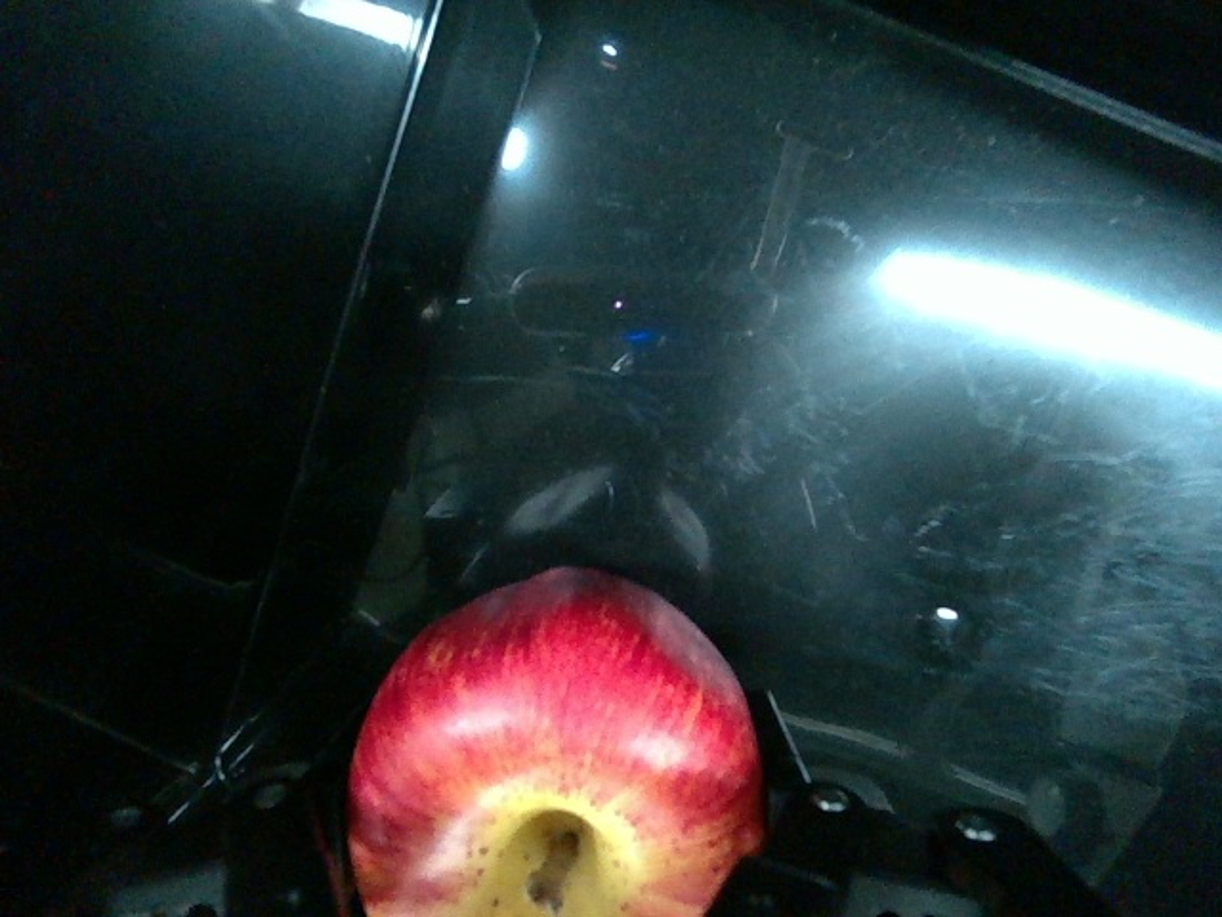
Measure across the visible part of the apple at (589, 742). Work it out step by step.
Real size ≈ 6.2 cm
Edge pixels: (358, 742), (757, 742)
Size in the image = 757 − 358 = 399 px
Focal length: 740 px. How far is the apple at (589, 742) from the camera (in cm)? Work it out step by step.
Distance from the camera = focal length × real size / size in the image = 740 × 6.2 / 399 = 11.5 cm
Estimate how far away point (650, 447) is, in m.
0.163
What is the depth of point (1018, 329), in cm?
15.3
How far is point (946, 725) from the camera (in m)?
0.172
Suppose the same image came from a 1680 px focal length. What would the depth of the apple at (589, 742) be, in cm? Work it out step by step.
Distance from the camera = focal length × real size / size in the image = 1680 × 6.2 / 399 = 26.1 cm
